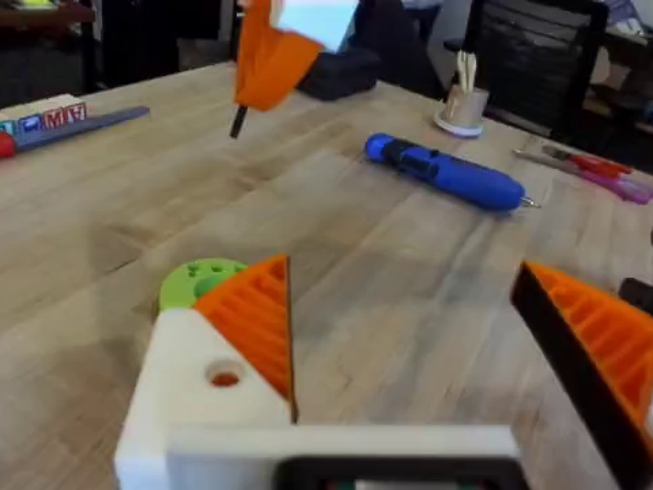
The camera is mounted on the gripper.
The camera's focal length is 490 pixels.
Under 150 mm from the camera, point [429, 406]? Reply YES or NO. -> NO
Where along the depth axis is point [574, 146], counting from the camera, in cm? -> 170.7 cm
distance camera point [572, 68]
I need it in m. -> 1.604 m
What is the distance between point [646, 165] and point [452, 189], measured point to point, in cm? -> 133.0 cm
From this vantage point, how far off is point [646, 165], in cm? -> 163.8 cm
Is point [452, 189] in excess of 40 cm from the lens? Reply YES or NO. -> YES
